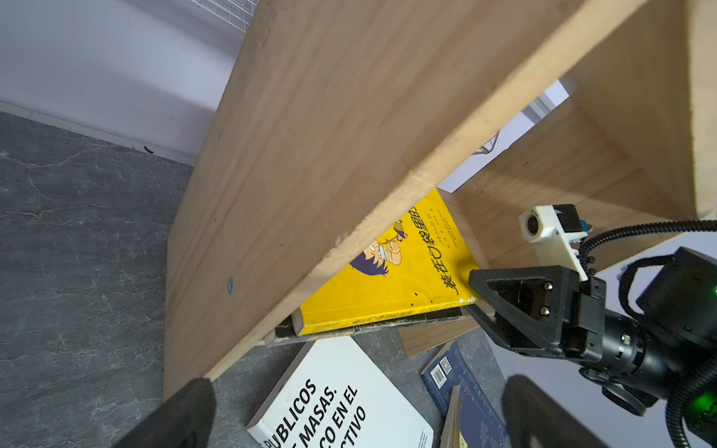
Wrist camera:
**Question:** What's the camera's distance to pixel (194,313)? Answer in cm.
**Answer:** Roughly 24.8 cm.

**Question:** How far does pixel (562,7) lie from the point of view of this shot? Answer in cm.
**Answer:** That's 6.2 cm.

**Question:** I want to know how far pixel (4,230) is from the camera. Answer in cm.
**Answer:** Somewhere near 29.0 cm.

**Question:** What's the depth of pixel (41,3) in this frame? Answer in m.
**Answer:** Maybe 0.311 m.

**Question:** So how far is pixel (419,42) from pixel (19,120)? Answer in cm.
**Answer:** 50.9 cm

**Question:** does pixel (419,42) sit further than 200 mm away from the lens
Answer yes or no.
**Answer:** no

